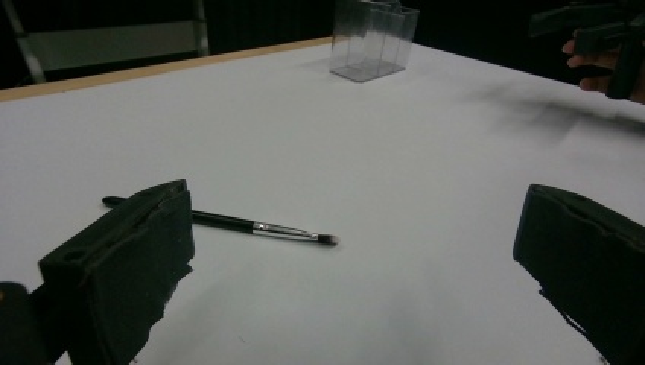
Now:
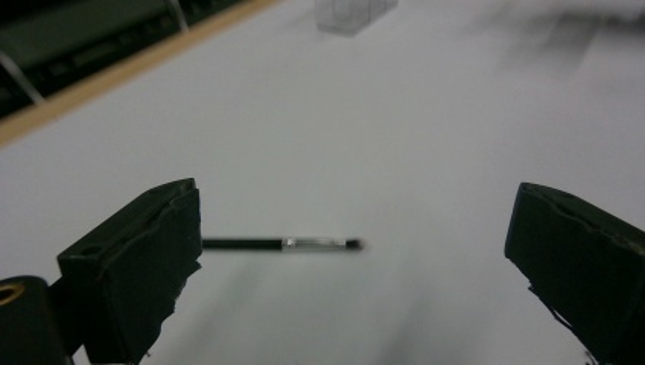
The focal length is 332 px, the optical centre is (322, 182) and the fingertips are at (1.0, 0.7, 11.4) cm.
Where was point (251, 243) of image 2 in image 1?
[220, 219]
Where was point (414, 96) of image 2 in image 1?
[410, 137]
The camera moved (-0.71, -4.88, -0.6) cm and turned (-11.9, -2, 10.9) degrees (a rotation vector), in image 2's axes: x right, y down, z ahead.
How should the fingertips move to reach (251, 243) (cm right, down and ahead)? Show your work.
Same point in image 1: (220, 219)
Lens distortion: small
With the camera's turn undone = (220, 219) rotated by (11.9, 2, -10.9) degrees = (235, 167)
Parallax in y = 167 − 243 = -76 px
Pixels from centre = 167 − 182 = -15 px
Depth = (focal length × move down − pixels from centre × move ahead) / parallax = (332 × (-4.88) − (-15) × (-0.6)) / (-76) = (-1620.16 − 9) / (-76) = -1629.16 / (-76) = 21.4 cm
Right of the camera = (x − centre x) × depth / focal length = (251 − 322) × 21.4 / 332 = -4.6 cm
Down from the camera = (y − centre y) × depth / focal length = (243 − 182) × 21.4 / 332 = 3.9 cm
From the fingertips = (right, down, depth) − fingertips = (-4.6, 3.9, 21.4) − (1.0, 0.7, 11.4) = (-5.6, 3.2, 10.0) cm
Between the fingers? no
